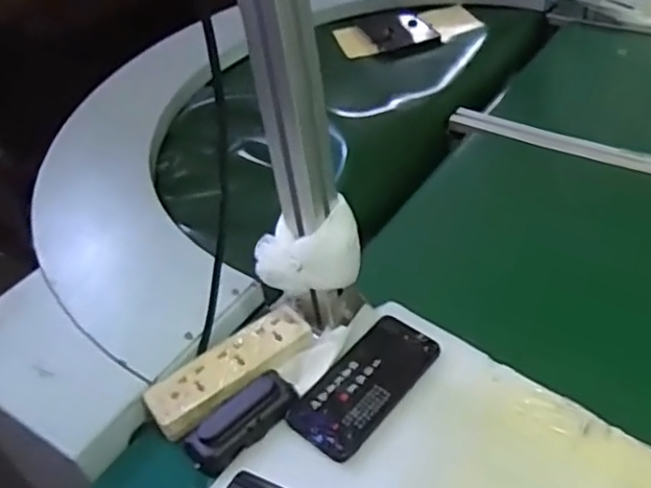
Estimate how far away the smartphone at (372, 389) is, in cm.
65.2
